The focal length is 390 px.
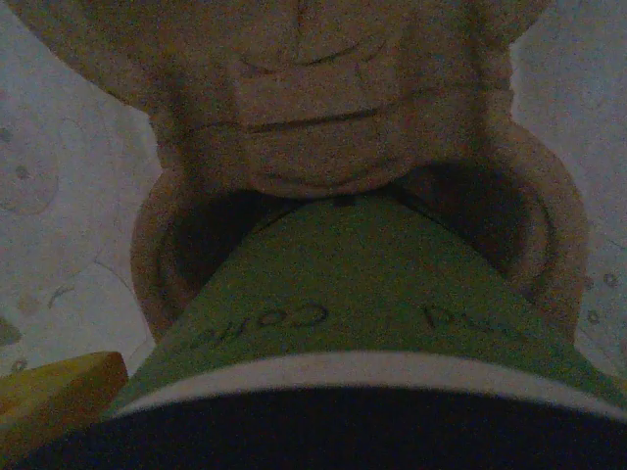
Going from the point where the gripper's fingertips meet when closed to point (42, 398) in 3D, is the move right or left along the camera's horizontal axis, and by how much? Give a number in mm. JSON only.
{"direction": "left", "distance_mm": 50}

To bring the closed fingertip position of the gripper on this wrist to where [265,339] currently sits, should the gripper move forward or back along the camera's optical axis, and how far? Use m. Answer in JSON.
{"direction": "back", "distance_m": 0.041}

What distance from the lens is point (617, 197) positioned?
0.389ft

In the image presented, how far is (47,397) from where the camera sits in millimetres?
69

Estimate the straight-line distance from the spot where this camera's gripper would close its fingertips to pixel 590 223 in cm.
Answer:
10.1

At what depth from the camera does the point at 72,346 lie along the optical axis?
0.531 ft

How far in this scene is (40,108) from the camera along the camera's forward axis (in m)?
0.12

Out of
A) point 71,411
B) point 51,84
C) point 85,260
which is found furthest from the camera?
point 85,260

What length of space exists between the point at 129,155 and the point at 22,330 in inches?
3.85

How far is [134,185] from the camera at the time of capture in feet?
0.42

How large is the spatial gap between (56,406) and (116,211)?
0.08m

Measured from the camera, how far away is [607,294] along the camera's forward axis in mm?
133

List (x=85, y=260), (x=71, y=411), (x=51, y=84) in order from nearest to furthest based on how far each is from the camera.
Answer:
(x=71, y=411), (x=51, y=84), (x=85, y=260)

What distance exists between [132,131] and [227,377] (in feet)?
0.33

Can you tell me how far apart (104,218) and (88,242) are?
1.3 centimetres

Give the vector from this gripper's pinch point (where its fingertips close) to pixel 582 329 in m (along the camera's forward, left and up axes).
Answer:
(0.046, -0.098, -0.001)

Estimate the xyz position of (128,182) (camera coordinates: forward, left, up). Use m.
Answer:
(0.128, 0.061, 0.018)

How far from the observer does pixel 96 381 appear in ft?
0.27

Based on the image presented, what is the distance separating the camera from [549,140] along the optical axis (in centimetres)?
11.3

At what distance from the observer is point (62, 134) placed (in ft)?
0.40

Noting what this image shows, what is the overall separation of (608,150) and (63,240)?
183 millimetres

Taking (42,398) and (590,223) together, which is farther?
(590,223)

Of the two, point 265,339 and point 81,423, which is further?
point 81,423

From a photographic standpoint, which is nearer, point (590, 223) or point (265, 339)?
point (265, 339)

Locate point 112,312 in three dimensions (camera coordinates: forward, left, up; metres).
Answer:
(0.152, 0.079, -0.031)

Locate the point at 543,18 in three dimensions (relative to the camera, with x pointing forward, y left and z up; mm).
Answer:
(100, -61, 57)
